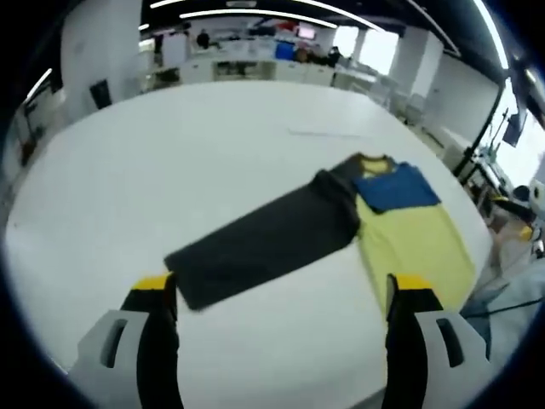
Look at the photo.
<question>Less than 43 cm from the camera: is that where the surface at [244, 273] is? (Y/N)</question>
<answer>Y</answer>
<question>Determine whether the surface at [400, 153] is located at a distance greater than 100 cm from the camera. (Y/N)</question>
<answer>N</answer>
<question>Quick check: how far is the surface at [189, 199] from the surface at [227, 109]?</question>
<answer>Somewhere around 38.6 cm.</answer>
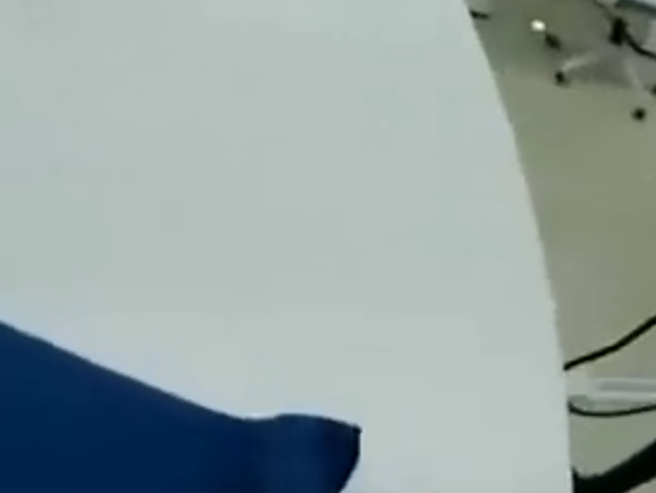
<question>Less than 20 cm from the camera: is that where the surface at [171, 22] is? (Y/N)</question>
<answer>N</answer>
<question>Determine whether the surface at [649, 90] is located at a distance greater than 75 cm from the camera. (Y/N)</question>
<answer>Y</answer>
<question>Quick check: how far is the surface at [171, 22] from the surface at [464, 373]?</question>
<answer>Somewhere around 37.4 cm.</answer>
